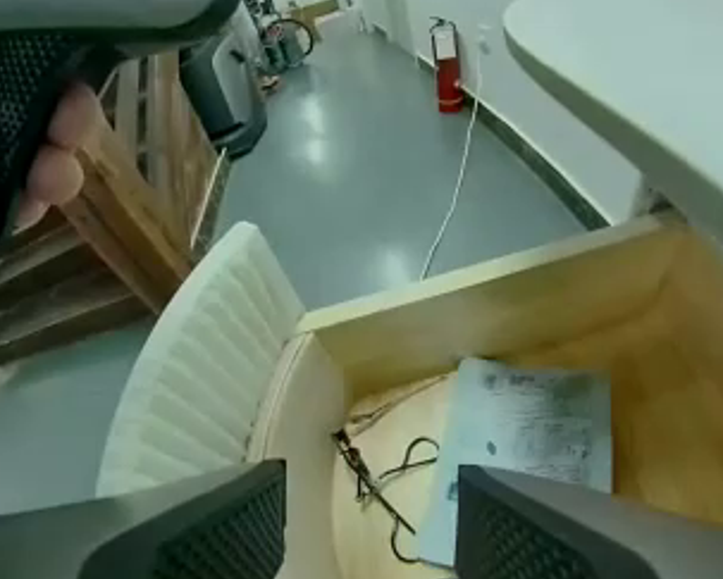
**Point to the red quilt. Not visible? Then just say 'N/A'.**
N/A

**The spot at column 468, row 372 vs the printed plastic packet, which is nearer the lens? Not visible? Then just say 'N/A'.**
printed plastic packet

